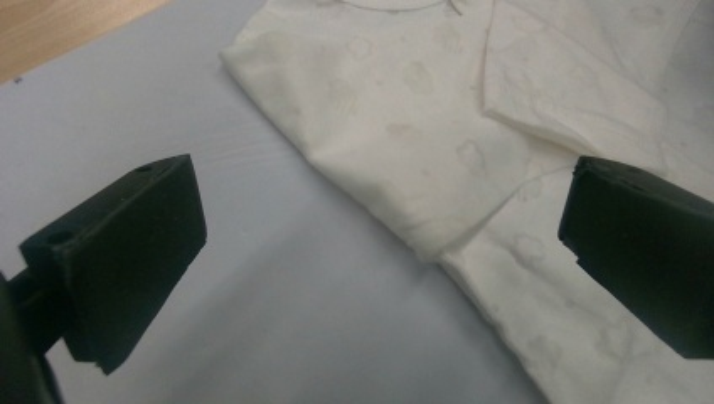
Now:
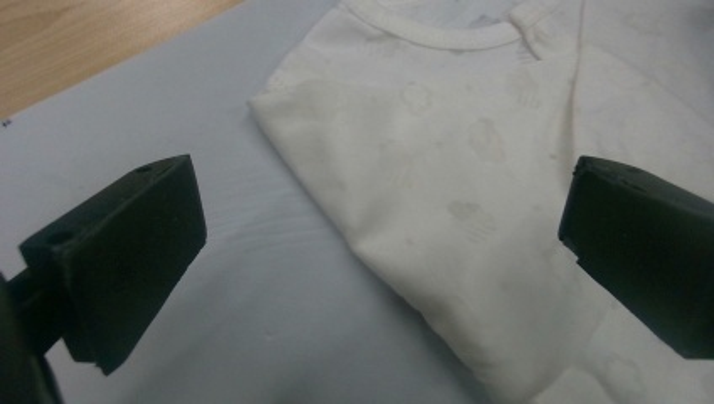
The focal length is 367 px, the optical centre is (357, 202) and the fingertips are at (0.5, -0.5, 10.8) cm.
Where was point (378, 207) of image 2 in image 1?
[328, 128]
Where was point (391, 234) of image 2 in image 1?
[339, 147]
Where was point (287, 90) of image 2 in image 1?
[250, 41]
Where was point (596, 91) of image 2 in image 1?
[505, 35]
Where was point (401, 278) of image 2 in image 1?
[347, 176]
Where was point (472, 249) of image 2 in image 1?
[404, 153]
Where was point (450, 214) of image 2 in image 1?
[388, 132]
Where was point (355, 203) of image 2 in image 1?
[309, 124]
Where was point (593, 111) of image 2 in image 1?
[502, 50]
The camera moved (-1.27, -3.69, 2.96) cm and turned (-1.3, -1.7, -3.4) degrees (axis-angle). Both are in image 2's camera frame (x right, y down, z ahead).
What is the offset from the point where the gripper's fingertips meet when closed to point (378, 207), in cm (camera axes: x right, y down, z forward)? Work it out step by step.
In image 1: (328, 128)
Lens distortion: small
With the camera's turn undone = (328, 128) rotated by (1.3, 1.7, 3.4) degrees = (344, 118)
Disparity in y = 118 - 207 = -89 px
Pixels from centre = 118 - 202 = -84 px
Depth = (focal length * move down - pixels from centre * move ahead) / disparity = (367 * (-3.69) - (-84) * 2.96) / (-89) = (-1354.23 - (-248.64)) / (-89) = -1105.59 / (-89) = 12.4 cm
Right of the camera = (x - centre x) * depth / focal length = (378 - 357) * 12.4 / 367 = 0.7 cm
Down from the camera = (y - centre y) * depth / focal length = (207 - 202) * 12.4 / 367 = 0.2 cm
From the fingertips = (right, down, depth) - fingertips = (0.7, 0.2, 12.4) - (0.5, -0.5, 10.8) = (0.2, 0.7, 1.6) cm
Would closing now pinch that exact spot? maybe
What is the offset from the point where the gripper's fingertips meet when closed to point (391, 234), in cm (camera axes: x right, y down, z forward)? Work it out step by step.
In image 1: (339, 147)
Lens distortion: small
With the camera's turn undone = (339, 147) rotated by (1.3, 1.7, 3.4) degrees = (353, 138)
Disparity in y = 138 - 234 = -96 px
Pixels from centre = 138 - 202 = -64 px
Depth = (focal length * move down - pixels from centre * move ahead) / disparity = (367 * (-3.69) - (-64) * 2.96) / (-96) = (-1354.23 - (-189.44)) / (-96) = -1164.79 / (-96) = 12.1 cm
Right of the camera = (x - centre x) * depth / focal length = (391 - 357) * 12.1 / 367 = 1.1 cm
Down from the camera = (y - centre y) * depth / focal length = (234 - 202) * 12.1 / 367 = 1.1 cm
From the fingertips = (right, down, depth) - fingertips = (1.1, 1.1, 12.1) - (0.5, -0.5, 10.8) = (0.6, 1.6, 1.3) cm
Would closing now pinch that exact spot? no
